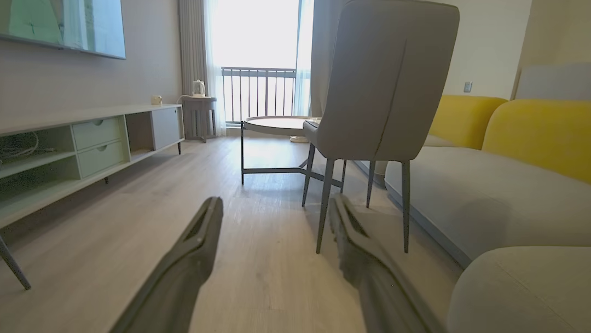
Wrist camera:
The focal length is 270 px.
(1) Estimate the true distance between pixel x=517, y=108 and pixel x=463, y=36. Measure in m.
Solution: In the real scene, pixel x=517, y=108 and pixel x=463, y=36 are separated by 1.41 meters, point to point.
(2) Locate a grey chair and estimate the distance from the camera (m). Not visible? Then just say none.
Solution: x=383, y=84, 0.92 meters
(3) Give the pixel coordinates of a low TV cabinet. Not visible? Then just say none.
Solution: x=76, y=144
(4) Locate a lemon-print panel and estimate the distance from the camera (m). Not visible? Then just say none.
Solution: none
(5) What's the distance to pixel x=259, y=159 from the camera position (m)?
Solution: The distance from the camera to pixel x=259, y=159 is 2.58 meters.
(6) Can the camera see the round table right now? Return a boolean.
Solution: true
